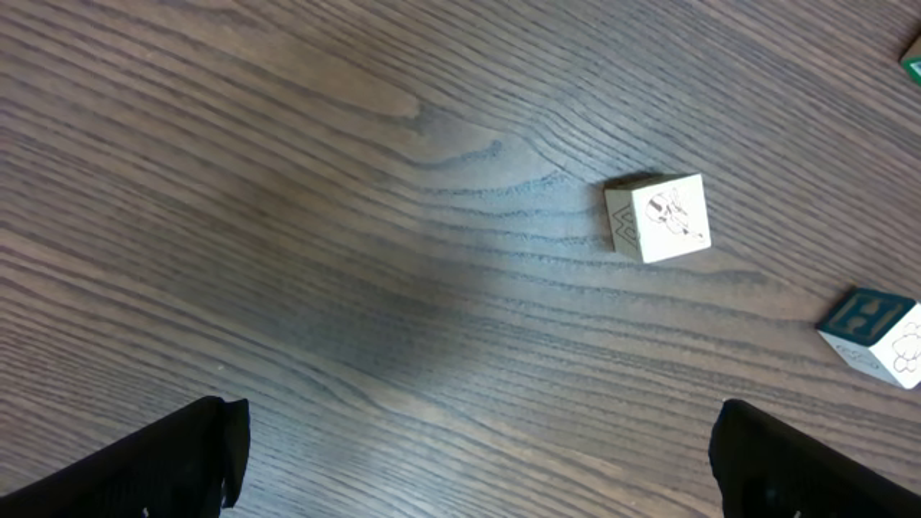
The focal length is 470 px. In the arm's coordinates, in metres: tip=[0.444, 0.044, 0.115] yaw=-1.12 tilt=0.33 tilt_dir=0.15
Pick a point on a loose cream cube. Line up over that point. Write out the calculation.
Loose cream cube: pixel (658, 217)
Spot straight below the gripper: (433, 297)
Gap right in the image ≈ 0.089 m
Gap up in the image ≈ 0.038 m
Image right, in the arm's axes = (cos(yaw), sin(yaw)) = (cos(-1.12), sin(-1.12)) = (0.436, -0.900)
Image up, in the arm's axes = (-sin(yaw), cos(yaw)) = (0.900, 0.436)
Move = gap right × image right + gap up × image up = 0.089 × (0.436, -0.900) + 0.038 × (0.900, 0.436) = (0.073, -0.064) m
Target = tip + move = (0.444, 0.044) + (0.073, -0.064) = (0.517, -0.020) m
Distance to move = √(0.073² + (-0.064)²) = 0.097 m
Lined up before moving (within 0.02 m)? 0.097 ≥ 0.02, so no
